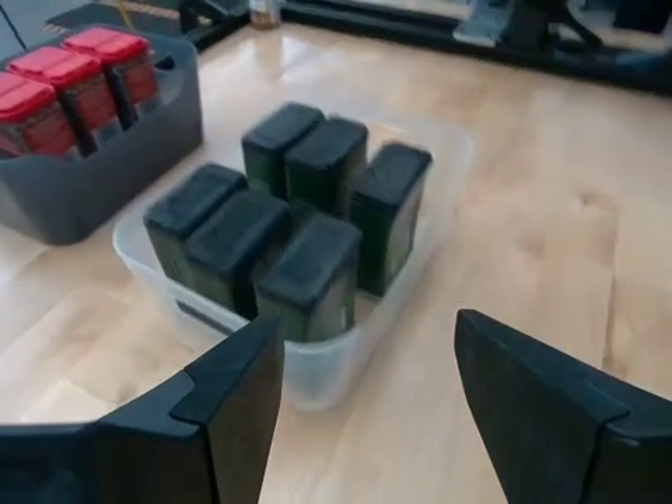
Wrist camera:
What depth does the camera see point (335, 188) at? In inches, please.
10.6
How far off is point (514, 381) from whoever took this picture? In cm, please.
7.6
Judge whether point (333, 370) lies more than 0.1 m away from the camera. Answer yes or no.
Yes
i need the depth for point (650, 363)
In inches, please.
10.7
